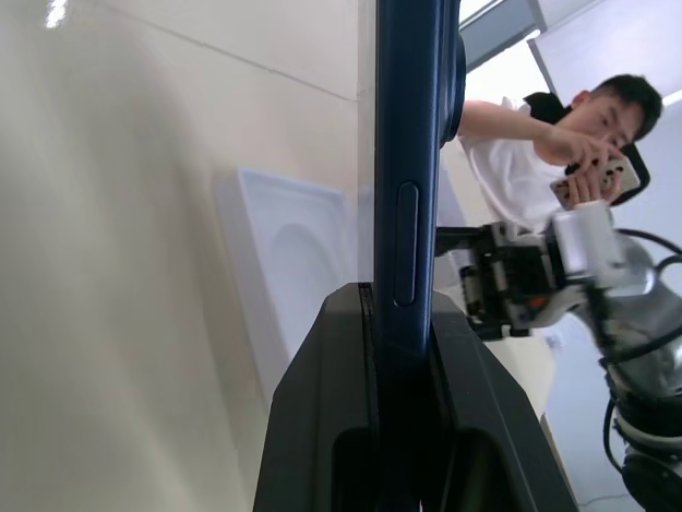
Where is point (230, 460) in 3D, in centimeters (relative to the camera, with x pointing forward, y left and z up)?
(17.4, 4.5, -8.4)

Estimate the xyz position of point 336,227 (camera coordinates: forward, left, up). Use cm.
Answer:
(30.4, 0.3, 2.0)

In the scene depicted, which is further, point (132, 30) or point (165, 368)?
point (132, 30)

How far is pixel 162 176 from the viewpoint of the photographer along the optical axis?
199mm

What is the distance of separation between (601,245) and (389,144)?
214 millimetres

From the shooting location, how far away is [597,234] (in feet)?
0.761

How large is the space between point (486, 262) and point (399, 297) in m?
0.239

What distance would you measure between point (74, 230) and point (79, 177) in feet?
0.076

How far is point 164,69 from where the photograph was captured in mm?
223

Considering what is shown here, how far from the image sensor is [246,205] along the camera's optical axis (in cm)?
23.4

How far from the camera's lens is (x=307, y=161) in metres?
0.304

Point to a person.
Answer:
[517,147]

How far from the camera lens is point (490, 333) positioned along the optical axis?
29.2cm

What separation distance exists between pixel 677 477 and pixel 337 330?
0.400 m

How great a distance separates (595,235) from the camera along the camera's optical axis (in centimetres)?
23.2

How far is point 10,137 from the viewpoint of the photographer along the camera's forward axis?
5.85 inches

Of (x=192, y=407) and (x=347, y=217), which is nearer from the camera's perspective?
(x=192, y=407)

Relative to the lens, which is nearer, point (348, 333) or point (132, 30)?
point (348, 333)
